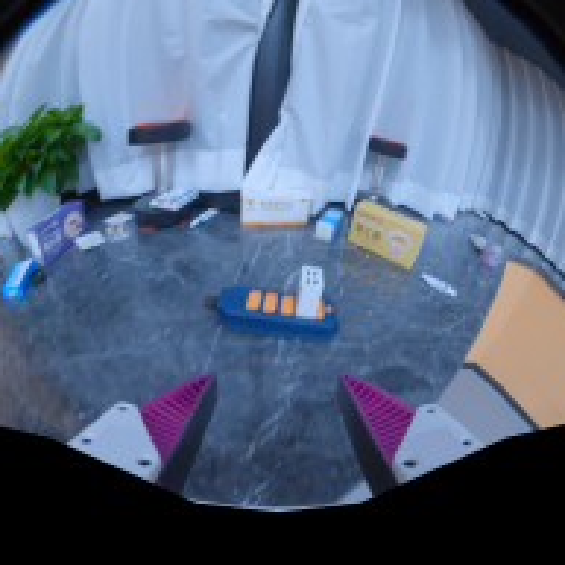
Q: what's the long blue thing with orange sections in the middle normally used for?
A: it's normally used to plug in several electrical devices from one outlet.
Q: Determine the additional camera distance of the surface at (449, 109) over the surface at (106, 106). Give it in inches.
A: 7.7
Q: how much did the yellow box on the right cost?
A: i can't tell its price from the photo.
Q: Farther one, the surface at (106, 103) or the blue power strip at (276, 308)?
A: surface at (106, 103)
Q: i need the depth for the surface at (335, 174)
Give it in inches.
A: 28.4
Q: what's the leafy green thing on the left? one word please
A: plant
Q: distance the grey marbled table at (127, 320) and the blue power strip at (276, 308)
Give it in inches.
A: 9.0
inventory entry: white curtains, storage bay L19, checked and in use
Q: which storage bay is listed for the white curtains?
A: the white curtains are listed under storage bay L19.
